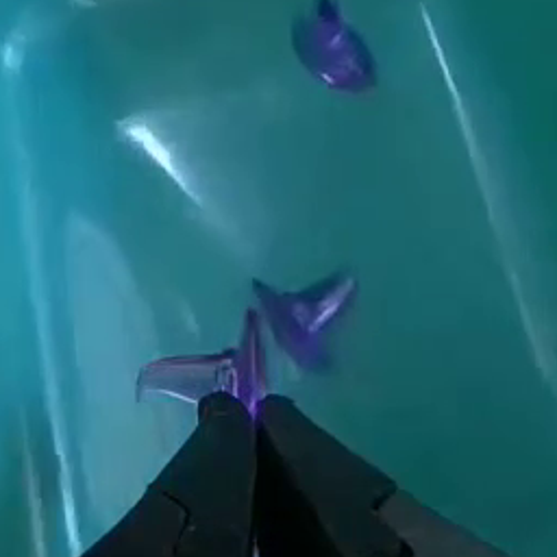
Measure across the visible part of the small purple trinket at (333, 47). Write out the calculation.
Actual span ≈ 1.6 cm
Edges: (307, 67), (355, 32)
Apparent span = √((355 - 307)² + (67 - 32)²) = 59 px
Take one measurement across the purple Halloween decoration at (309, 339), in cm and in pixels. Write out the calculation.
Actual span ≈ 1.9 cm
Edges: (304, 289), (313, 369)
Apparent span = √((313 - 304)² + (369 - 289)²) = 81 px
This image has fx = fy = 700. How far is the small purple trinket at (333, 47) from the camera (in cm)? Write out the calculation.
Depth = focal length × actual span / apparent span = 700 × 1.6 / 59 = 19.0 cm
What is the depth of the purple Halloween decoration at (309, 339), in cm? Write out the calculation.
Depth = focal length × actual span / apparent span = 700 × 1.9 / 81 = 16.4 cm
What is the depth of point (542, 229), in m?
0.15
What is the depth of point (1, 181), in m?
0.18
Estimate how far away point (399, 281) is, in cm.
16.3
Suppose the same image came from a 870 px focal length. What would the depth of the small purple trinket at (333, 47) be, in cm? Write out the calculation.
Depth = focal length × actual span / apparent span = 870 × 1.6 / 59 = 23.6 cm
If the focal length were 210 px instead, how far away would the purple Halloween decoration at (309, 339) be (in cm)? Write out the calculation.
Depth = focal length × actual span / apparent span = 210 × 1.9 / 81 = 4.9 cm
